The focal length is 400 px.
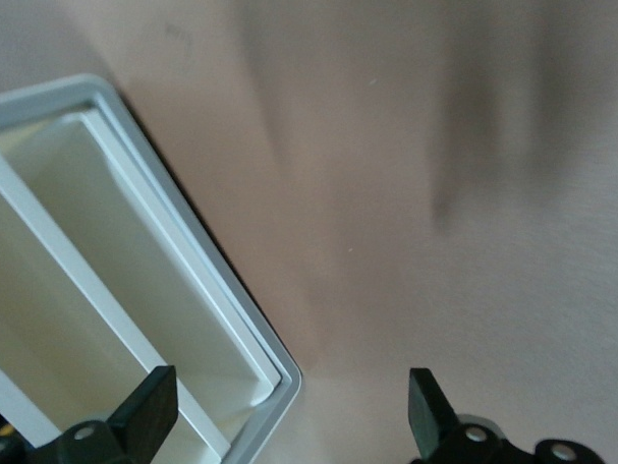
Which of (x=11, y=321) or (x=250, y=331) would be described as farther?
(x=250, y=331)

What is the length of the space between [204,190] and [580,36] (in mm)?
229

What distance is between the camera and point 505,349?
0.689 ft

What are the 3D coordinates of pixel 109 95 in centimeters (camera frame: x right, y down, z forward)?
(-13.6, -9.3, 27.2)

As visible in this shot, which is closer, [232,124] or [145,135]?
[232,124]

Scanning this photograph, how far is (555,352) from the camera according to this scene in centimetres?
19.4

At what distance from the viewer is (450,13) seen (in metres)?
0.147

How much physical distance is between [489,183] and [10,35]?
0.366 metres

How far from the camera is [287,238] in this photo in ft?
0.857

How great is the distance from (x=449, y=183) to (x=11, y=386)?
242 millimetres

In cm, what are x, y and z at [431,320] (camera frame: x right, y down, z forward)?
(7.2, 5.2, 22.9)

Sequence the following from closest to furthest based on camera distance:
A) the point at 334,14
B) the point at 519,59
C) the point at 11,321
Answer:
the point at 519,59, the point at 334,14, the point at 11,321

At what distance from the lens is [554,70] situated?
138 millimetres

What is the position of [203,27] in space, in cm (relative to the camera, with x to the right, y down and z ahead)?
(-5.6, -10.8, 21.1)

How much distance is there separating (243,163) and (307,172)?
48 millimetres

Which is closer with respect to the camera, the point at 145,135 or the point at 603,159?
the point at 603,159

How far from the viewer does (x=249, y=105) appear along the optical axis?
0.726 ft

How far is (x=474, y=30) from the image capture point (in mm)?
145

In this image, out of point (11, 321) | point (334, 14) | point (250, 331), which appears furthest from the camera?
point (250, 331)

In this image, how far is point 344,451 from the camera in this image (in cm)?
37.4

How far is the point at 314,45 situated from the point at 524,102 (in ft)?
0.310

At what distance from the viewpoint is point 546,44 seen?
13.6cm

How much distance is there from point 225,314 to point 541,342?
0.703 ft
